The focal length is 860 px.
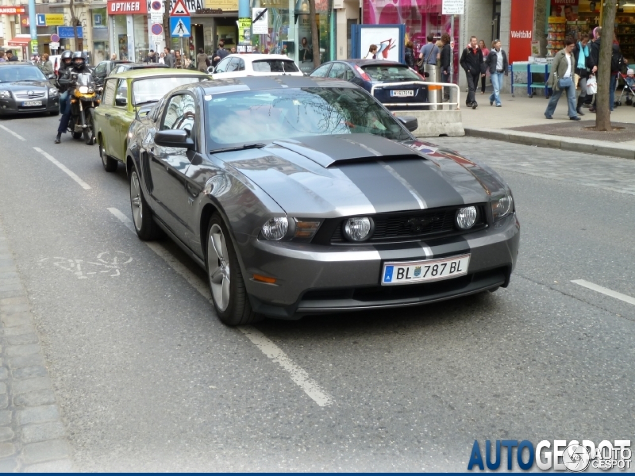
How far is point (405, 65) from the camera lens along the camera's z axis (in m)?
19.9

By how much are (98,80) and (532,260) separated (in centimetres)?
2454

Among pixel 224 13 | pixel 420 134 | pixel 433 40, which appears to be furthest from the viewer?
pixel 224 13

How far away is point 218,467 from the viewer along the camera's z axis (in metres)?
3.66

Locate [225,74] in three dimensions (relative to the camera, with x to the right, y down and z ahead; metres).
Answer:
(-2.33, -4.17, 21.86)

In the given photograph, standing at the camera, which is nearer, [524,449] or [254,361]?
[524,449]

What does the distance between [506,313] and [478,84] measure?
27.3 meters

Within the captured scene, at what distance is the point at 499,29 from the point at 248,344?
1057 inches

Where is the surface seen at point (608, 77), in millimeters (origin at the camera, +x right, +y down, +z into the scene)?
(5364, -2953, 15812)

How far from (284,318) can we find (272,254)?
15.8 inches

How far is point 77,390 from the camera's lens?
14.9 feet

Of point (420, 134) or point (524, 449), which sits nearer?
point (524, 449)

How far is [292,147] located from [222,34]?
49.6m

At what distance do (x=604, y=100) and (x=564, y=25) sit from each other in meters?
11.9

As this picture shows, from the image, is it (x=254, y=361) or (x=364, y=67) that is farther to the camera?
(x=364, y=67)

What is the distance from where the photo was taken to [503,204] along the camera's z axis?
544 centimetres

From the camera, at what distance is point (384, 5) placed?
1369 inches

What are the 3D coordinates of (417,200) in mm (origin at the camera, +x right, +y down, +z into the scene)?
(582, -218, 5000)

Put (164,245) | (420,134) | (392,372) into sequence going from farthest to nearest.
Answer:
1. (420,134)
2. (164,245)
3. (392,372)

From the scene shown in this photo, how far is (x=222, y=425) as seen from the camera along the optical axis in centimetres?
407

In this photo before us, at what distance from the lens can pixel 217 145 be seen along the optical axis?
6.11 metres

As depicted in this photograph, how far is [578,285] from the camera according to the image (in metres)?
6.32

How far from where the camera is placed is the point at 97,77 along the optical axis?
3175cm
